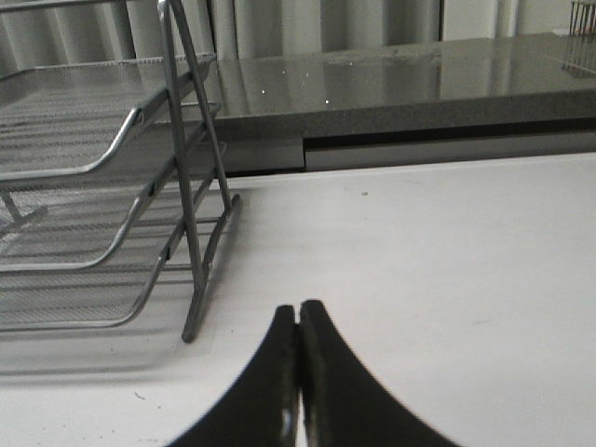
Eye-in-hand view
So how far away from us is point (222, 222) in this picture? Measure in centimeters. 54.9 cm.
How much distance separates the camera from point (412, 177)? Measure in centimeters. It's roughly 65.6 cm from the lens.
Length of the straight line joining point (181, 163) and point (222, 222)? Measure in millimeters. ~156 mm
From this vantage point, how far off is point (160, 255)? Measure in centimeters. 37.8 cm from the camera.
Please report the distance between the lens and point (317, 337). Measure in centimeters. 9.3 cm.
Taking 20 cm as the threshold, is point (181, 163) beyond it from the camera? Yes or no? yes
